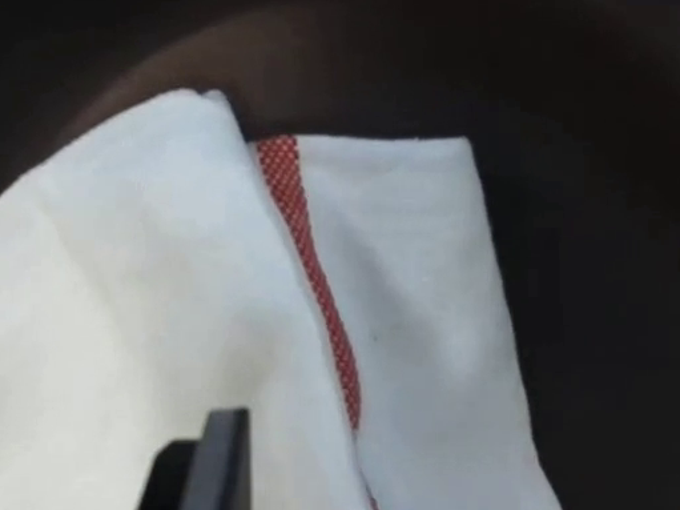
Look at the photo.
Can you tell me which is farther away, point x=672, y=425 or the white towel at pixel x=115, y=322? point x=672, y=425
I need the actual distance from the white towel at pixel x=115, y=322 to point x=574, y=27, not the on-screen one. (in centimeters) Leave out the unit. 13.2
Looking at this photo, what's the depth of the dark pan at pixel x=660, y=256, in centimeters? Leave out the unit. 25.9
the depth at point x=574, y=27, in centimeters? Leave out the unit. 24.5
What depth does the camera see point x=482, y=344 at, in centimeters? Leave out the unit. 23.8
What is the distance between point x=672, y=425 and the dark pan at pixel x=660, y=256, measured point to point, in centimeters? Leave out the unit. 4.6
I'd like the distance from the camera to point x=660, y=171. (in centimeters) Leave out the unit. 25.5
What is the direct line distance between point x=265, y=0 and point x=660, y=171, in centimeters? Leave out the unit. 10.9
